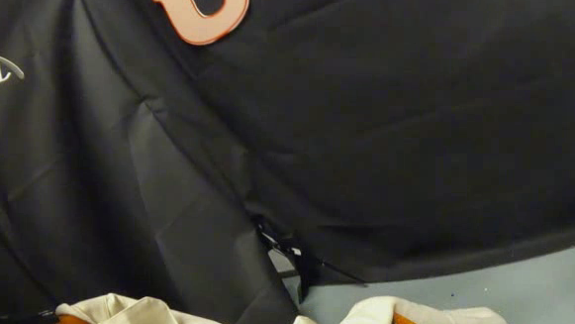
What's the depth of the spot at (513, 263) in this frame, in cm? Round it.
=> 82 centimetres
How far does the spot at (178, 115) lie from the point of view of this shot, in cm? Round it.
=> 98 centimetres
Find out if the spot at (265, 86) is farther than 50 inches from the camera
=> No
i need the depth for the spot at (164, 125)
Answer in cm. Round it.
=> 97 centimetres
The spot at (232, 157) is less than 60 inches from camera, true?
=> Yes
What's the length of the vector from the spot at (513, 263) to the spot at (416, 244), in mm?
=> 366 millimetres
